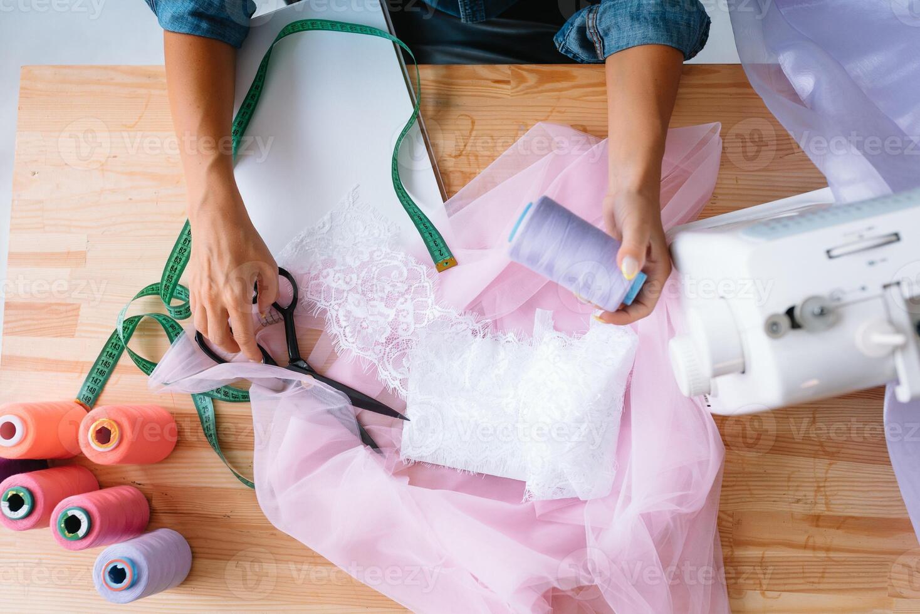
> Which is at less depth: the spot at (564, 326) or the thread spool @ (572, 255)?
the thread spool @ (572, 255)
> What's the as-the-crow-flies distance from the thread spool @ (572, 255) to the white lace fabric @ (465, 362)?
16.7 cm
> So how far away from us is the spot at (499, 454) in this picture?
61.5 cm
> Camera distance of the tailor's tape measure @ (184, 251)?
67.1 cm
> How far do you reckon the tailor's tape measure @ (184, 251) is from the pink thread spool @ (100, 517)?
24.4 cm
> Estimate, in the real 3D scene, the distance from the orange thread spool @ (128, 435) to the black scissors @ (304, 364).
15.6 cm
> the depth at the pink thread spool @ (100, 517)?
58.5 cm
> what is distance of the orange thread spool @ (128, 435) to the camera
60.0 cm
